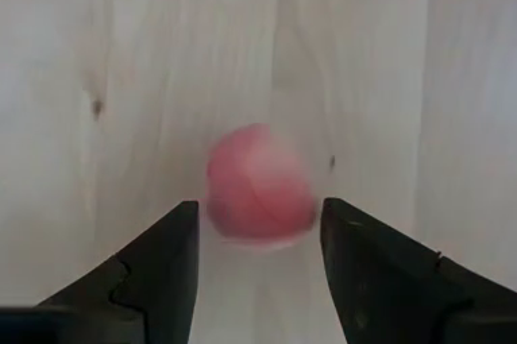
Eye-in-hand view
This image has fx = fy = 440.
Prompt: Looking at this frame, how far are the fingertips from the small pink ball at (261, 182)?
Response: Around 1.0 centimetres

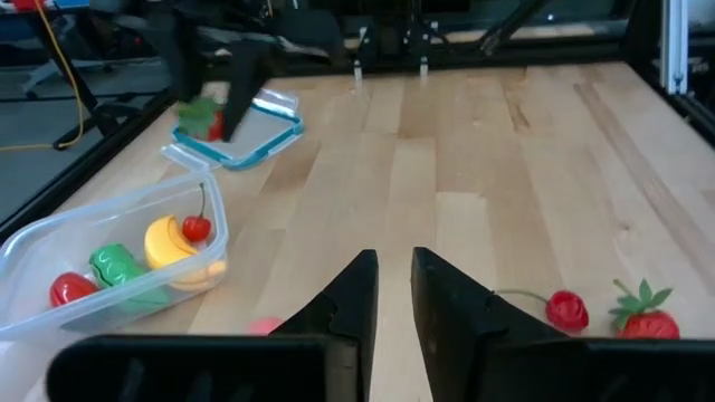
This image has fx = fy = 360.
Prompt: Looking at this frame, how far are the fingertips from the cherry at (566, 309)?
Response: Around 18.8 centimetres

